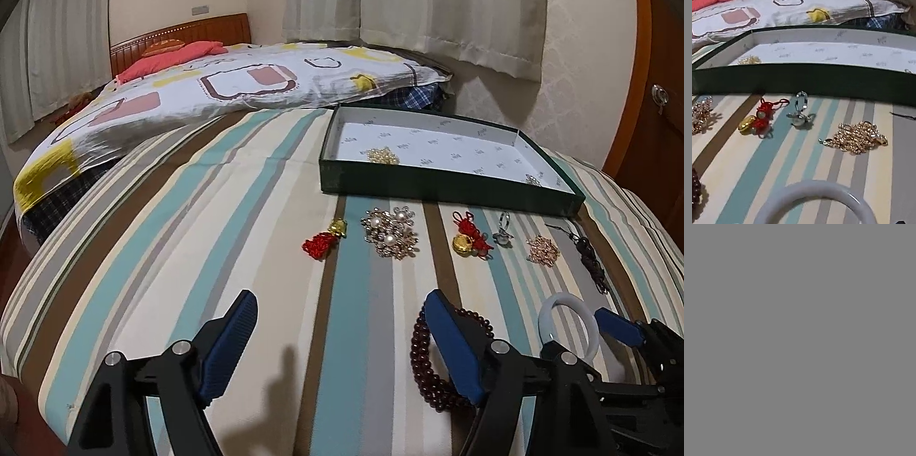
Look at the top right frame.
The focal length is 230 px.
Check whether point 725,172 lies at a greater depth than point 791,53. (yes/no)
no

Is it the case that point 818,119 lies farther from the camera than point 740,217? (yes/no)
yes

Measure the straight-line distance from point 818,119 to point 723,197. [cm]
10.7 cm

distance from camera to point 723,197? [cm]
14.0 cm

